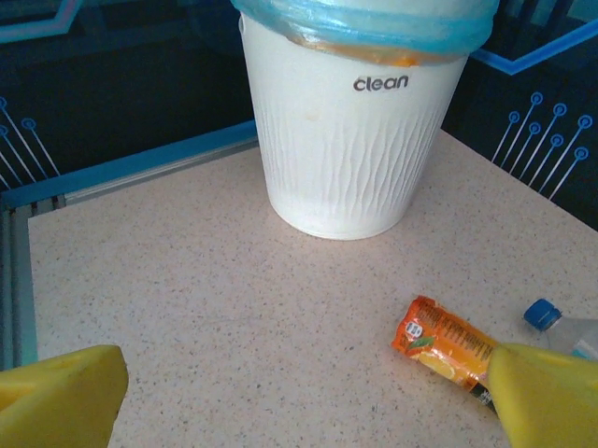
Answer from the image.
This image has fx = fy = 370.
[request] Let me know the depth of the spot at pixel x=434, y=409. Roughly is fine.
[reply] 0.35 m
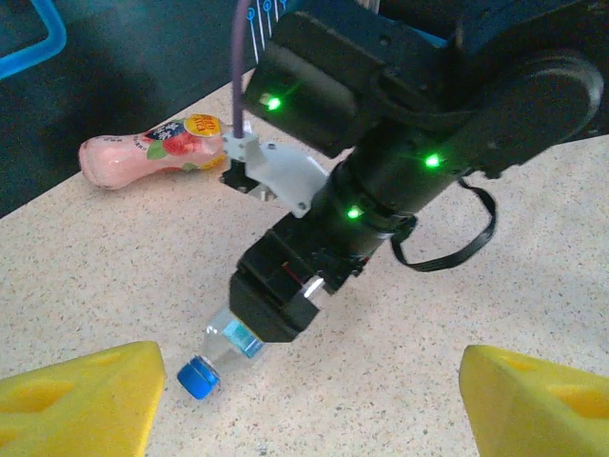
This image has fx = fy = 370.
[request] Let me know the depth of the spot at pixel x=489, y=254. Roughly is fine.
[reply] 0.41 m
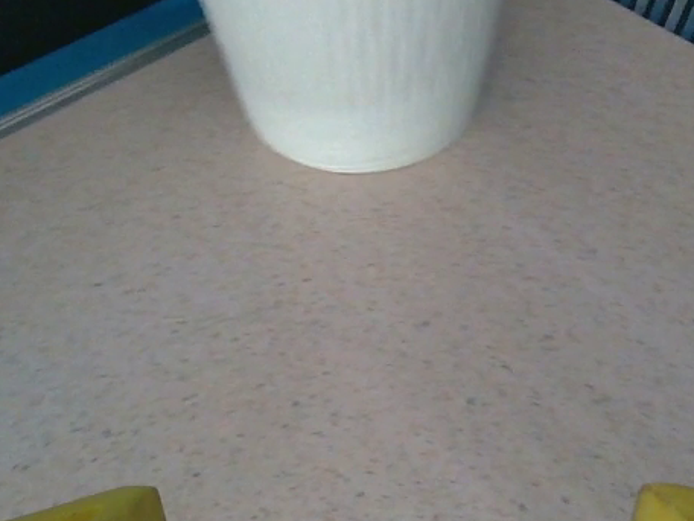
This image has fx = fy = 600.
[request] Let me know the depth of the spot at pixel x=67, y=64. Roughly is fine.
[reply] 0.64 m
